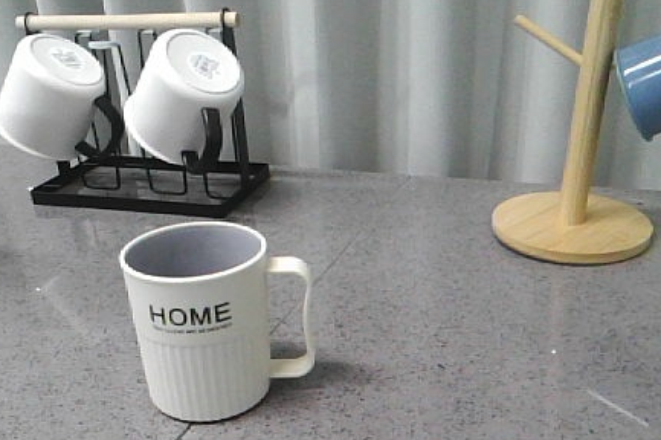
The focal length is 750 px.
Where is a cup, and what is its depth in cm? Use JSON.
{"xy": [188, 258], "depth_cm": 45.0}
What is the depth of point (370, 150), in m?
0.858
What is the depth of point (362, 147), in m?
0.853
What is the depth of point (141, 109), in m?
0.673
